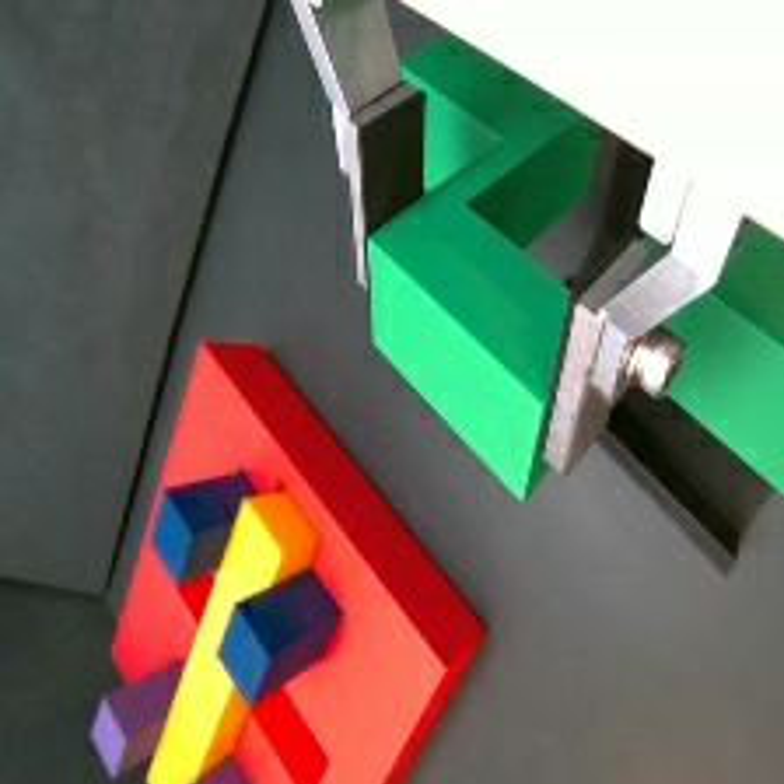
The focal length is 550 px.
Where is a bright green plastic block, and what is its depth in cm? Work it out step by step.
Pixel: (463, 309)
Edge pixels: (372, 249), (552, 278)
Apparent size = sqrt((552 - 372)^2 + (278 - 249)^2) = 182 px
Physical size: about 5.0 cm
Depth = focal length * physical size / apparent size = 550 * 5.0 / 182 = 15.1 cm
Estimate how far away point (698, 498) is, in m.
0.252
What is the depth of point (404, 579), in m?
0.319
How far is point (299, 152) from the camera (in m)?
0.383
